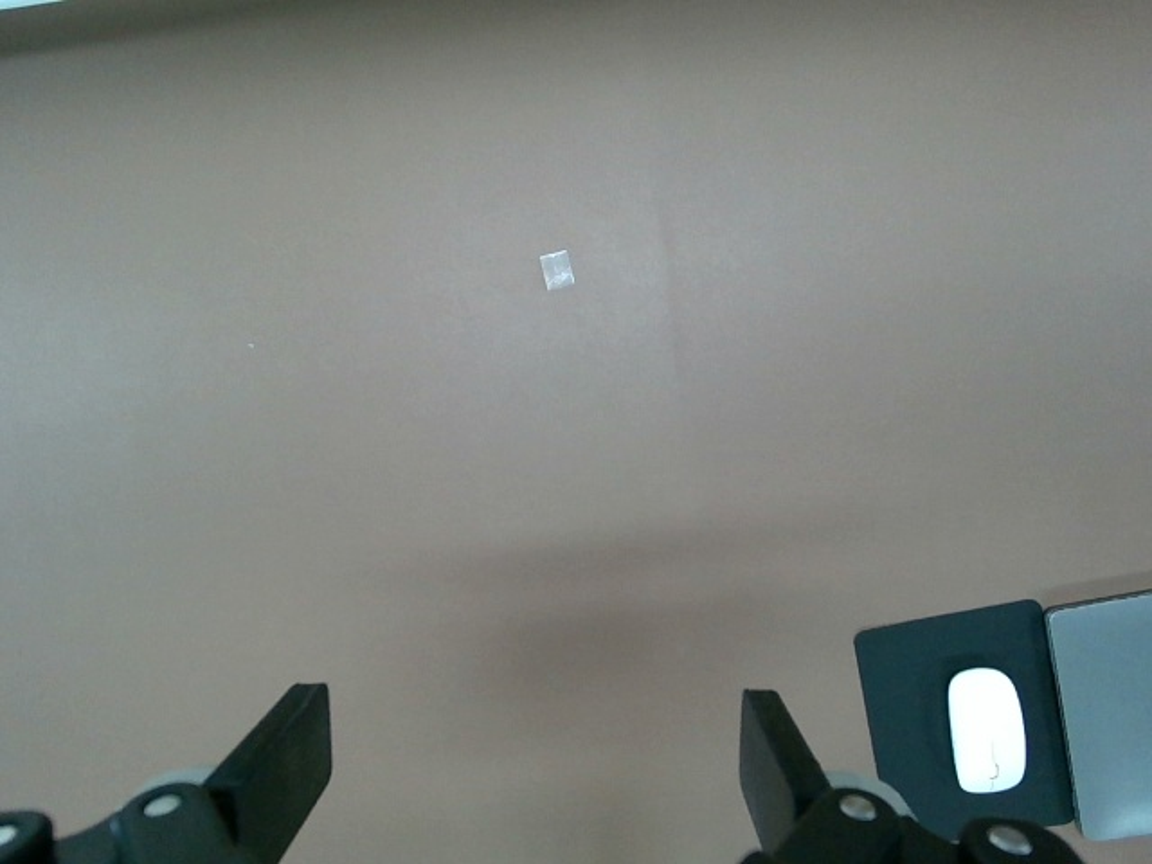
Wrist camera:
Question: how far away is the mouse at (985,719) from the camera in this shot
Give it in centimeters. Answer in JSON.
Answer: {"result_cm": 59.1}

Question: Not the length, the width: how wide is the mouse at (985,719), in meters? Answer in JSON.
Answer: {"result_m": 0.060}

